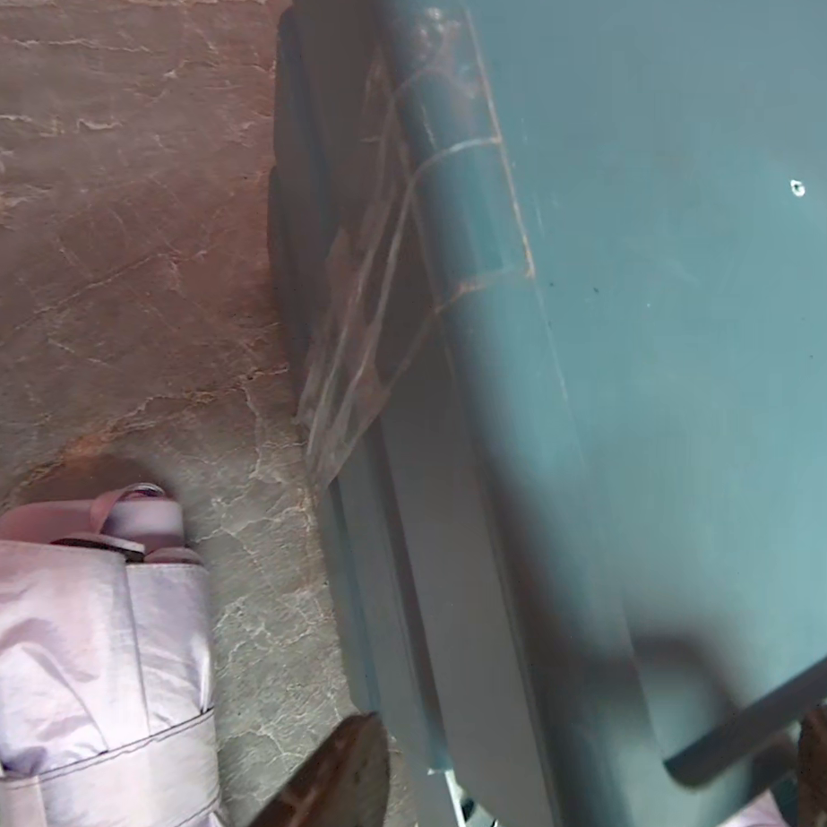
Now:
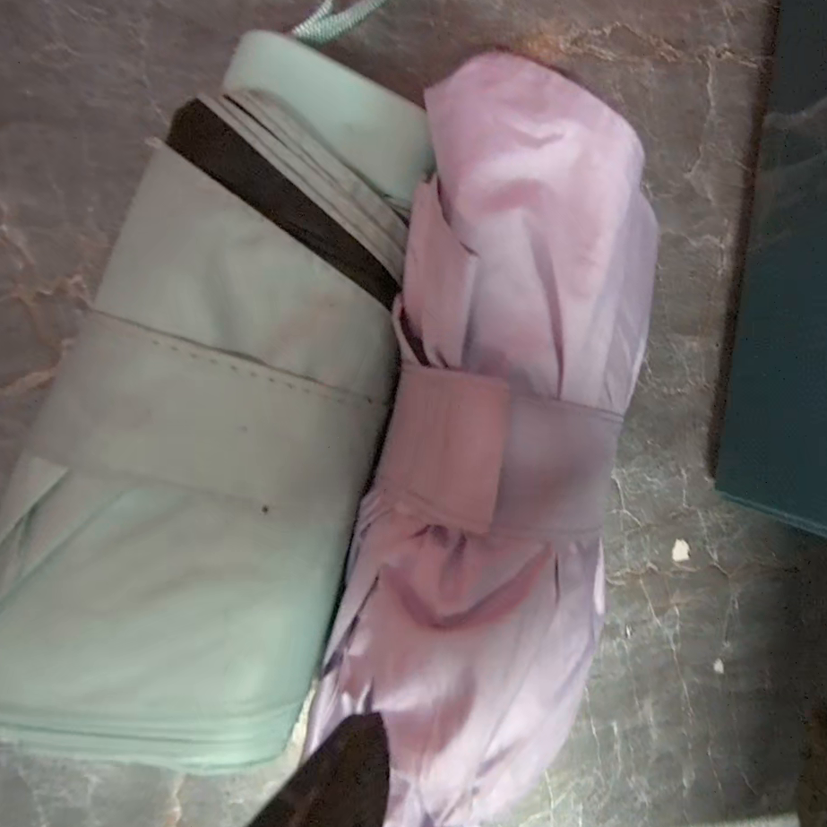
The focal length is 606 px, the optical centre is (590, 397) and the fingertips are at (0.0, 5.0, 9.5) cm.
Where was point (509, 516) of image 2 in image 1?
out of view
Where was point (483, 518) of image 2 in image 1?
out of view
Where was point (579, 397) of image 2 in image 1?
[126, 739]
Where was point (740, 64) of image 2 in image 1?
[272, 375]
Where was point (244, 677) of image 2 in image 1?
out of view
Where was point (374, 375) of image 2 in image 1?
out of view
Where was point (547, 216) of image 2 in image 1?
[44, 638]
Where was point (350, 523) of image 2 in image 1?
out of view
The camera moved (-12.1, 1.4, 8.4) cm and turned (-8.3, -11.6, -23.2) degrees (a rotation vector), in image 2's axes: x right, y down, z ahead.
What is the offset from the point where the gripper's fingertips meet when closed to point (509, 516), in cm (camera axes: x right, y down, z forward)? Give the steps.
Match in image 1: out of view, so can't triangulate
Estimated depth ≈ 13.2 cm
Right of the camera ≈ -1.8 cm
Down from the camera ≈ 2.4 cm
From the fingertips = (right, down, depth) - fingertips = (-1.8, 2.4, 13.2) - (0.0, 5.0, 9.5) = (-1.8, -2.6, 3.7) cm
Is that point where the fingertips would close? no
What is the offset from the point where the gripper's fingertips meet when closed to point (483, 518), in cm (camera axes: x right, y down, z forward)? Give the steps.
Match in image 1: out of view, so can't triangulate
Estimated depth ≈ 12.7 cm
Right of the camera = (x - centre x) × depth / focal length = (483 - 590) × 12.7 / 606 = -2.2 cm
Down from the camera = (y - centre y) × depth / focal length = (518 - 397) × 12.7 / 606 = 2.5 cm
From the fingertips = (right, down, depth) - fingertips = (-2.2, 2.5, 12.7) - (0.0, 5.0, 9.5) = (-2.2, -2.5, 3.2) cm
Is that point where the fingertips would close? no
